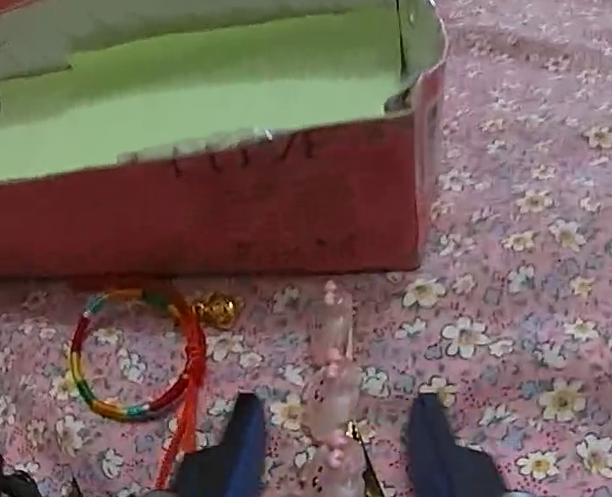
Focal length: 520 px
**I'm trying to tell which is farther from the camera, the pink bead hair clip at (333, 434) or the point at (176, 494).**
pink bead hair clip at (333, 434)

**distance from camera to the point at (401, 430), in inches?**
4.6

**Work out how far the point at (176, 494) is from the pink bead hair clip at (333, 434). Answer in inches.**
1.9

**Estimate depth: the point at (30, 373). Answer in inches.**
5.7

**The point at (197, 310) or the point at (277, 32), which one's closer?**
point at (197, 310)

